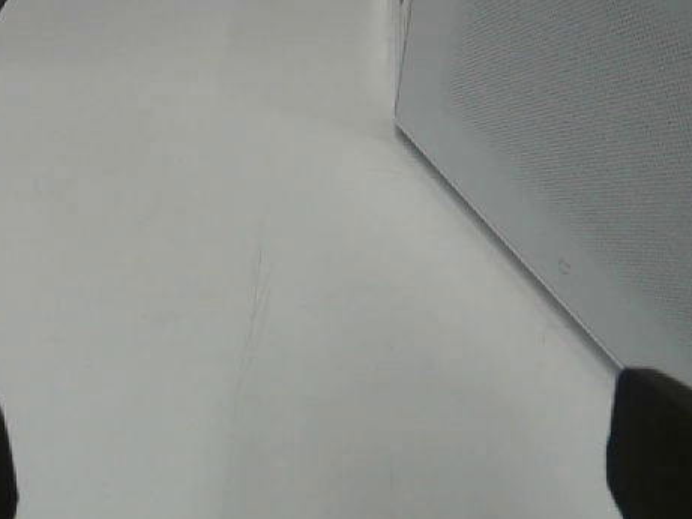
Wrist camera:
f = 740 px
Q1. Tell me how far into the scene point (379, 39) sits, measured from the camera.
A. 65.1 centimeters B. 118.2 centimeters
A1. A

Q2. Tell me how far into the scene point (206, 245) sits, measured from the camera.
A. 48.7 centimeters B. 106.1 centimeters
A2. A

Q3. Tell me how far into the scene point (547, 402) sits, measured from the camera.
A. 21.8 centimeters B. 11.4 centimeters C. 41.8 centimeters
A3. C

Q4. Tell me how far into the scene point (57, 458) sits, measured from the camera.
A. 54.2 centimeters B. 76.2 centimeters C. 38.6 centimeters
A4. C

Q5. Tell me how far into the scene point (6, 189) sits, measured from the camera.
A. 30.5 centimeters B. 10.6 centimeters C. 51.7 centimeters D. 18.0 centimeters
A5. C

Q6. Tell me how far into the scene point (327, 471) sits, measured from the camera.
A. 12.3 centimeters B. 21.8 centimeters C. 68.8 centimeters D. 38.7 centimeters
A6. D

